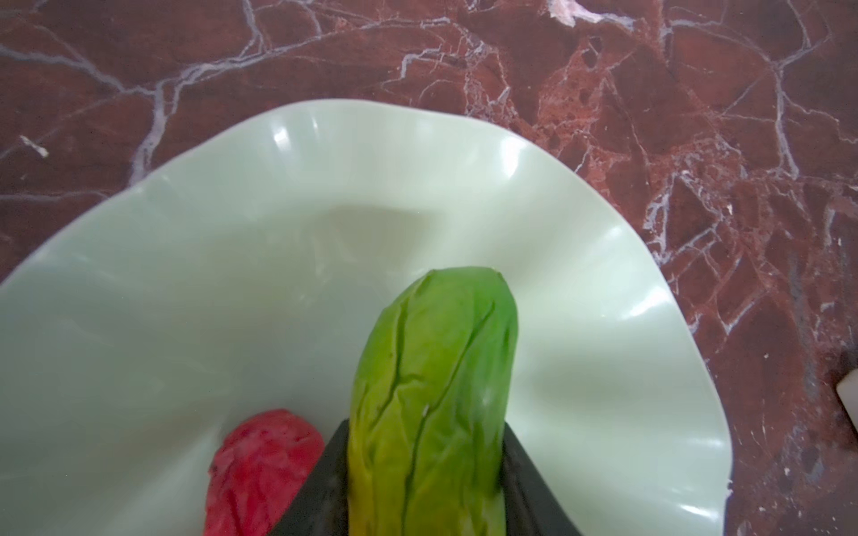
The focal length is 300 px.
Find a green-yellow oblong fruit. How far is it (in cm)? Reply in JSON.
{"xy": [430, 391], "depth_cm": 6.8}
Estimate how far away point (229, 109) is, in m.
0.144
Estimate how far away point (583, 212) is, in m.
0.104
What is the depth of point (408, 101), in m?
0.163
